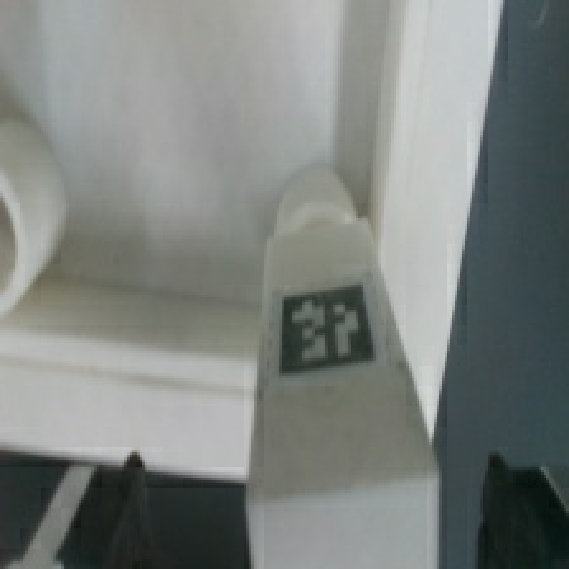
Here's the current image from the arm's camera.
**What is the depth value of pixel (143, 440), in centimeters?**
Estimated at 15.0 centimeters.

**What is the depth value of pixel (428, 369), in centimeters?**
Estimated at 14.3 centimeters.

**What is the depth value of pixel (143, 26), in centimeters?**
Estimated at 14.2 centimeters.

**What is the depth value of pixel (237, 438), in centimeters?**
Estimated at 14.9 centimeters.

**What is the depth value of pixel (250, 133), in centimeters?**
Estimated at 15.0 centimeters.

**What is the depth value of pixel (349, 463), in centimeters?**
Estimated at 6.7 centimeters.

